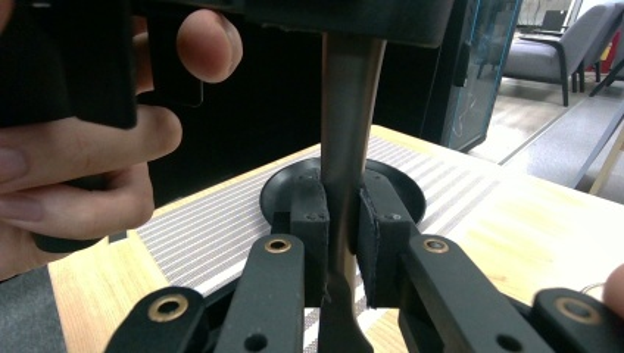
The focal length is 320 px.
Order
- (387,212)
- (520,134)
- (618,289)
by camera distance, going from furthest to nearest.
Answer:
1. (520,134)
2. (387,212)
3. (618,289)

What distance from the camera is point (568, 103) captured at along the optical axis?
9.116 feet

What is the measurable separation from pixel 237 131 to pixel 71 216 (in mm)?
1222

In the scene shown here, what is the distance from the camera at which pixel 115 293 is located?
0.322 m

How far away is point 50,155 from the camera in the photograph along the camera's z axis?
98 mm

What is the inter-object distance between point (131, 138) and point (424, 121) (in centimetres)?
149.7

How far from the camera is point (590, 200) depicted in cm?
43.7

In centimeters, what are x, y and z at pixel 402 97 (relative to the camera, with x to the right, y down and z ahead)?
(43.1, -36.9, 149.9)

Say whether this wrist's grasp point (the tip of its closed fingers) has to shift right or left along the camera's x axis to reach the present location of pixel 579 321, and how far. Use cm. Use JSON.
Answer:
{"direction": "right", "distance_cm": 3.6}

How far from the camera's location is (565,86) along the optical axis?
8.749 ft

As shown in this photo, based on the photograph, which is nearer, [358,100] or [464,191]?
[358,100]

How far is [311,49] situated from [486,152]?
1.340 m

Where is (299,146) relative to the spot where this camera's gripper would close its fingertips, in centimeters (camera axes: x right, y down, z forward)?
(-6.3, -15.1, 143.4)

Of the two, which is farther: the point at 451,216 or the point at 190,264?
the point at 451,216

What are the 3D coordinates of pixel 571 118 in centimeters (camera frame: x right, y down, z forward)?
(204.9, -45.5, 248.7)

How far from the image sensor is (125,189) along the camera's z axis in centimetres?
12.8

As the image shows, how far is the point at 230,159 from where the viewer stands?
1.330 metres

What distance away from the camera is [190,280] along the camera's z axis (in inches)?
13.12

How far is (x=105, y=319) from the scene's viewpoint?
297 mm

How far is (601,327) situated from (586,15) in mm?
3541

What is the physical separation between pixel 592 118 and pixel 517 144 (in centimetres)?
94.0

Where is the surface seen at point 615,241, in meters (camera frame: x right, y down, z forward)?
(0.352, 0.076, 0.367)

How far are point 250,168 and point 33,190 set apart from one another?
1319 millimetres

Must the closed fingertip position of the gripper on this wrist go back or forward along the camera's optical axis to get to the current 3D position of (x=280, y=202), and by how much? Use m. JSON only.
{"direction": "forward", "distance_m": 0.316}

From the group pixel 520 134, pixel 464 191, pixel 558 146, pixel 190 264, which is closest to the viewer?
pixel 190 264

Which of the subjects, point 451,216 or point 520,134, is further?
point 520,134

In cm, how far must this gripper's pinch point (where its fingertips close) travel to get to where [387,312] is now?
22.7
